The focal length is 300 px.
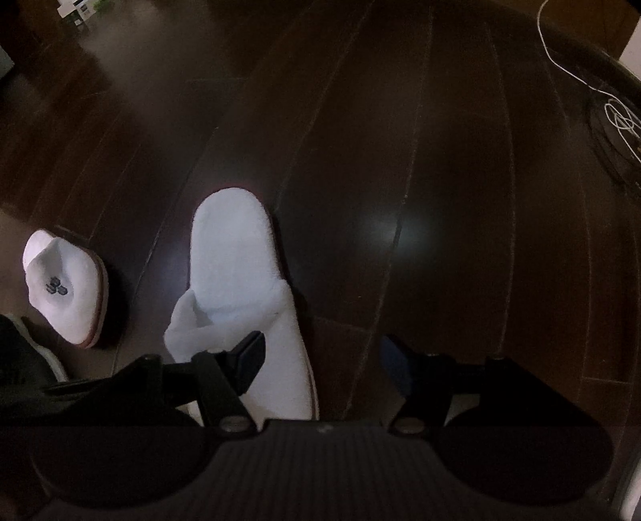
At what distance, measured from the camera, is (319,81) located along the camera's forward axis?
15.18 inches

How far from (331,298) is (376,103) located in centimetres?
27.4

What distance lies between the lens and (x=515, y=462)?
1.57 inches

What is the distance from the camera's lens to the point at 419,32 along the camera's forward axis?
1.361 feet

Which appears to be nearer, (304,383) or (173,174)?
(304,383)

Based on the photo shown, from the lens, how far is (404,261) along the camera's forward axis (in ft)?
0.938

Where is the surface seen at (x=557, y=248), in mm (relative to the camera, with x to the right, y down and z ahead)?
(272, -29, 272)

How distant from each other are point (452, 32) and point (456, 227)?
1.541 feet

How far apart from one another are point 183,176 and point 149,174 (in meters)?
0.070

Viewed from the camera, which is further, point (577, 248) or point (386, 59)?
point (386, 59)

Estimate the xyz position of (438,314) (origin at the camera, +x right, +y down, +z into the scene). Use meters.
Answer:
(0.107, 0.039, 0.267)

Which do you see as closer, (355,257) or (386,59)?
(355,257)

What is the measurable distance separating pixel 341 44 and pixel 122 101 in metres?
0.458

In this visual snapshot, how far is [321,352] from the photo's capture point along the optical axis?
0.269 meters

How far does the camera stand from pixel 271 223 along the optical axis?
1.029 feet

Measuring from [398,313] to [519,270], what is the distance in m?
0.143

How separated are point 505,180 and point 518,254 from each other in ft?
0.322

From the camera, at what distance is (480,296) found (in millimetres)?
267

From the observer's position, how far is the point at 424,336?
262mm

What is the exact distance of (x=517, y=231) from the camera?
0.283 metres

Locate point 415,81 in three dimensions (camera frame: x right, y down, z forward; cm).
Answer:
(13.5, -28.8, 36.7)
